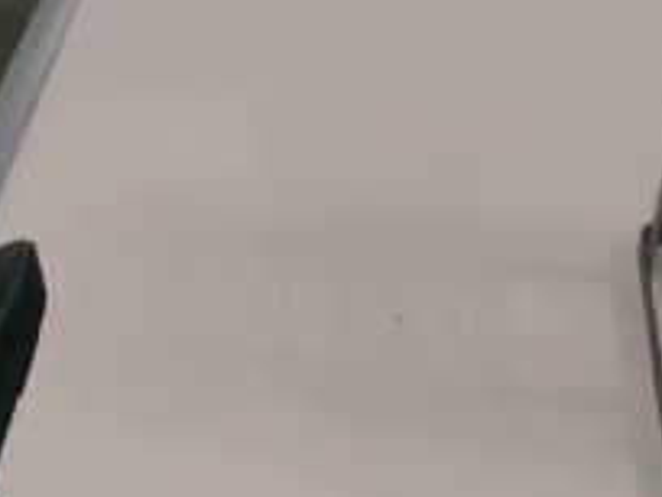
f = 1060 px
How much distance separates the camera from the spot at pixel (137, 475) (inches)? Return JSON.
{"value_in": 14.0}

What's the depth to the spot at pixel (416, 495) (inches)? Return JSON.
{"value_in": 13.5}

Tell me the distance between the camera and the spot at pixel (423, 449). Report lengths in inches. Return JSON.
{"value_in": 14.1}

is the spot at pixel (209, 284) more distant from the lens than the spot at pixel (131, 427)
Return JSON.
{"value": true}

Is the spot at pixel (494, 134) further away from the camera than the spot at pixel (384, 336)? Return JSON.
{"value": true}

